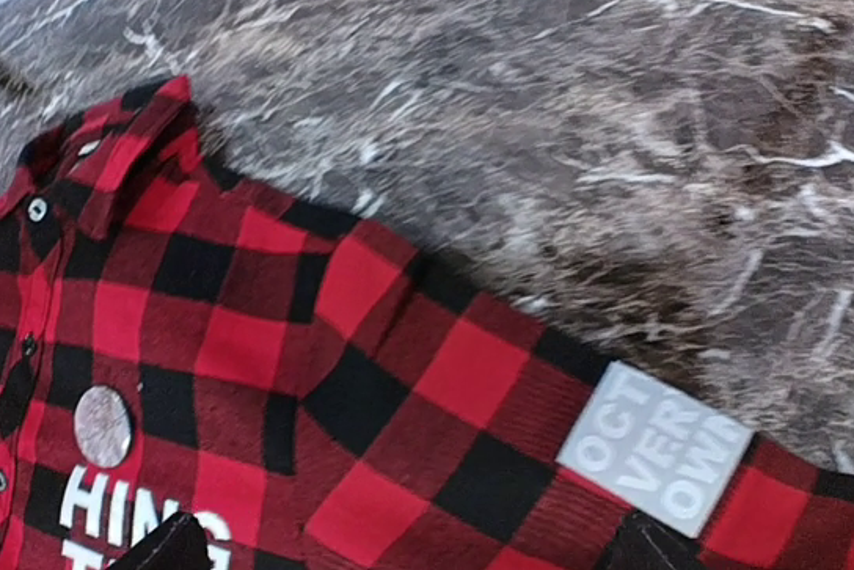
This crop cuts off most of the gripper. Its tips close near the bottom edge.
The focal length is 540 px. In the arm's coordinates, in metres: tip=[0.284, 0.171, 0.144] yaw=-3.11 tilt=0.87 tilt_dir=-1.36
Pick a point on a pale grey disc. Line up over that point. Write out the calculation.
Pale grey disc: pixel (104, 432)
Spot straight below the gripper: (475, 519)
Gap right in the picture ~ -0.189 m
Gap up in the picture ~ 0.032 m
Picture right, in the arm's axes = (cos(yaw), sin(yaw)) = (cos(-3.11), sin(-3.11)) = (-1.000, -0.032)
Picture up, in the arm's axes = (-sin(yaw), cos(yaw)) = (0.032, -1.000)
Move = gap right * picture right + gap up * picture up = -0.189 * (-1.000, -0.032) + 0.032 * (0.032, -1.000) = (0.190, -0.026) m
New position = tip + move = (0.284, 0.171) + (0.190, -0.026) = (0.474, 0.145) m
Distance to move = sqrt(0.190**2 + (-0.026)**2) = 0.192 m
Lined up already (within 0.02 m)? 0.192 >= 0.02, so no
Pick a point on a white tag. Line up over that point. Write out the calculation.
White tag: pixel (645, 440)
Spot straight below the gripper: (475, 519)
Gap right in the picture ~ 0.072 m
Gap up in the picture ~ 0.028 m
Picture right, in the arm's axes = (cos(yaw), sin(yaw)) = (cos(-3.11), sin(-3.11)) = (-1.000, -0.032)
Picture up, in the arm's axes = (-sin(yaw), cos(yaw)) = (0.032, -1.000)
Move = gap right * picture right + gap up * picture up = 0.072 * (-1.000, -0.032) + 0.028 * (0.032, -1.000) = (-0.071, -0.030) m
New position = tip + move = (0.284, 0.171) + (-0.071, -0.030) = (0.213, 0.141) m
Distance to move = sqrt((-0.071)**2 + (-0.030)**2) = 0.077 m
Lined up already (within 0.02 m)? 0.077 >= 0.02, so no
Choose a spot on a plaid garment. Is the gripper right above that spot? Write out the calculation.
Plaid garment: pixel (358, 420)
Spot straight below the gripper: (475, 519)
Gap right in the picture ~ -0.049 m
Gap up in the picture ~ 0.043 m
Picture right, in the arm's axes = (cos(yaw), sin(yaw)) = (cos(-3.11), sin(-3.11)) = (-1.000, -0.032)
Picture up, in the arm's axes = (-sin(yaw), cos(yaw)) = (0.032, -1.000)
Move = gap right * picture right + gap up * picture up = -0.049 * (-1.000, -0.032) + 0.043 * (0.032, -1.000) = (0.050, -0.041) m
New position = tip + move = (0.284, 0.171) + (0.050, -0.041) = (0.334, 0.130) m
Distance to move = sqrt(0.050**2 + (-0.041)**2) = 0.065 m
Lined up (within 0.02 m)? 0.065 >= 0.02, so no
